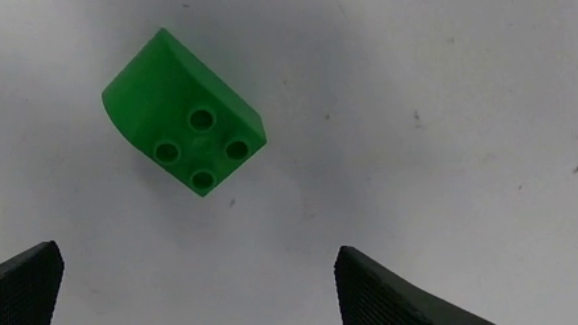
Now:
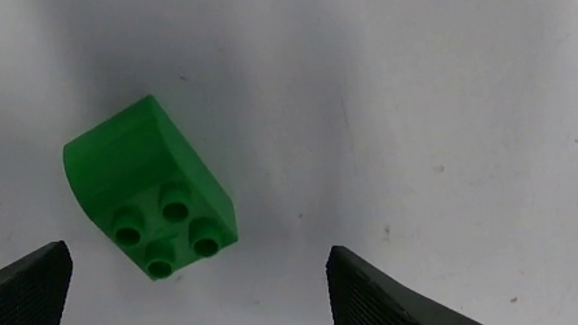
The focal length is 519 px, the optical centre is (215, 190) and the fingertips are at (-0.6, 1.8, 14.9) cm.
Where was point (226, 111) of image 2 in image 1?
[232, 30]
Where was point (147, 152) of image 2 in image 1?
[170, 80]
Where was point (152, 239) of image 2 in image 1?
[190, 155]
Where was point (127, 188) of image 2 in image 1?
[159, 114]
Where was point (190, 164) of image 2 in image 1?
[211, 83]
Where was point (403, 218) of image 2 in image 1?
[428, 101]
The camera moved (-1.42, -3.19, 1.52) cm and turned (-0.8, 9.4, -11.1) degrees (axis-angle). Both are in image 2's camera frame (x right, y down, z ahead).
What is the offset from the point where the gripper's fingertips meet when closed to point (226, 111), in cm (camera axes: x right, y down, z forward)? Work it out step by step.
Match in image 1: (232, 30)
Lens distortion: small
With the camera's turn undone = (232, 30) rotated by (0.8, -9.4, 11.1) degrees = (178, 20)
Shift in y = 20 - 111 = -91 px
Pixels from centre = 20 - 190 = -170 px
Depth = (focal length * move down - pixels from centre * move ahead) / shift = (519 * (-3.19) - (-170) * 1.52) / (-91) = (-1655.61 - (-258.4)) / (-91) = -1397.21 / (-91) = 15.4 cm
Right of the camera = (x - centre x) * depth / focal length = (226 - 215) * 15.4 / 519 = 0.3 cm
Down from the camera = (y - centre y) * depth / focal length = (111 - 190) * 15.4 / 519 = -2.3 cm
Offset = (right, down, depth) - fingertips = (0.3, -2.3, 15.4) - (-0.6, 1.8, 14.9) = (0.9, -4.1, 0.5) cm
Would closing now pinch that exact spot? no
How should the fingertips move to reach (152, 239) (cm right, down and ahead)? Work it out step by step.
Match in image 1: (190, 155)
Lens distortion: small
With the camera's turn undone = (190, 155) rotated by (0.8, -9.4, 11.1) degrees = (112, 134)
Shift in y = 134 - 239 = -105 px
Pixels from centre = 134 - 190 = -56 px
Depth = (focal length * move down - pixels from centre * move ahead) / shift = (519 * (-3.19) - (-56) * 1.52) / (-105) = (-1655.61 - (-85.12)) / (-105) = -1570.49 / (-105) = 15.0 cm
Right of the camera = (x - centre x) * depth / focal length = (152 - 215) * 15.0 / 519 = -1.8 cm
Down from the camera = (y - centre y) * depth / focal length = (239 - 190) * 15.0 / 519 = 1.4 cm
Offset = (right, down, depth) - fingertips = (-1.8, 1.4, 15.0) - (-0.6, 1.8, 14.9) = (-1.2, -0.4, 0.1) cm
Would closing now pinch that exact spot? yes
